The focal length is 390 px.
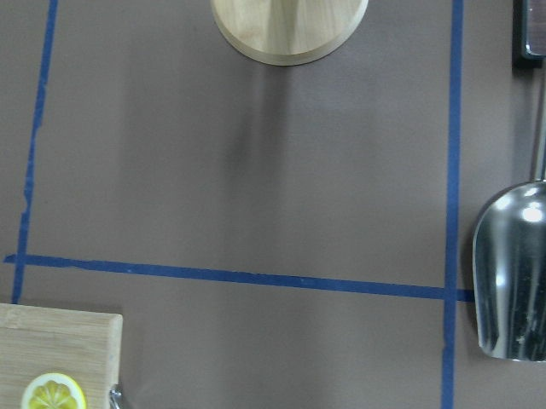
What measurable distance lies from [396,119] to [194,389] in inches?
12.00

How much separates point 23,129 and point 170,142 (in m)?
0.156

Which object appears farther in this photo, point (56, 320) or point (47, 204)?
point (47, 204)

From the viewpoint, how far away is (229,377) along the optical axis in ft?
1.159

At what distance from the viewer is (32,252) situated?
386 millimetres

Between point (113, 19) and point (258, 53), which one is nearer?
point (258, 53)

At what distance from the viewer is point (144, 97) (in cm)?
38.7

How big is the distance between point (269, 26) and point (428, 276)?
26.9 cm

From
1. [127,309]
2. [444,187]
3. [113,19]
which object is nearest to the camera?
[444,187]

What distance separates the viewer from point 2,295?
1.264 feet

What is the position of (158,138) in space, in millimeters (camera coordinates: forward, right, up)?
(382, -112, 63)

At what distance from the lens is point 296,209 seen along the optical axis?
0.360 m

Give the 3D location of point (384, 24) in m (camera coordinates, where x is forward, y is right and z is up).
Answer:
(0.367, 0.103, 0.167)

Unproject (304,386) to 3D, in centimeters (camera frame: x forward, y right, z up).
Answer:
(34.5, 2.7, -16.1)

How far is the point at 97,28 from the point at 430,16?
0.326 metres

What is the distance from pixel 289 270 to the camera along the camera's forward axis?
356mm

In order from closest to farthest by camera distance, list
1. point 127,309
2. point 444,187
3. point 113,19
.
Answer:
point 444,187, point 127,309, point 113,19

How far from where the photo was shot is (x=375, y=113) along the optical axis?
0.360 metres

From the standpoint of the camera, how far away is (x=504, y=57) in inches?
13.87

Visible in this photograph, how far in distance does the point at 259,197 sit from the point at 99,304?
0.183 m

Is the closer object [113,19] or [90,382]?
[90,382]

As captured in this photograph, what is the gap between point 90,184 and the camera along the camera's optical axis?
15.17 inches

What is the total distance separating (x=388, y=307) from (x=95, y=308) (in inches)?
10.66
